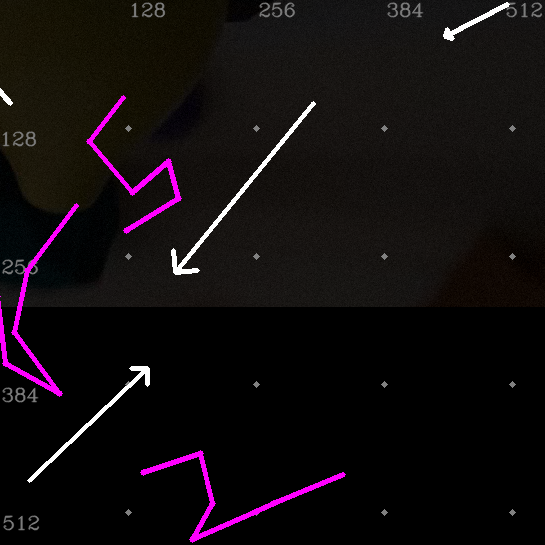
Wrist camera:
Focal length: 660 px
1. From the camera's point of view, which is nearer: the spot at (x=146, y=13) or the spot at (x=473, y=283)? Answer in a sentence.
Between the spot at (x=146, y=13) and the spot at (x=473, y=283), the one more in the foreground is the spot at (x=146, y=13).
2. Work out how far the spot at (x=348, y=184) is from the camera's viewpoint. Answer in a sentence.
The spot at (x=348, y=184) lies at roughly 312 millimetres from the camera.
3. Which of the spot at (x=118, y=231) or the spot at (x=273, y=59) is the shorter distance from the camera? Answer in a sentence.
The nearer to the camera, of the spot at (x=118, y=231) and the spot at (x=273, y=59), is the spot at (x=273, y=59).
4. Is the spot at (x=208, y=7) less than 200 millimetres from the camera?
yes
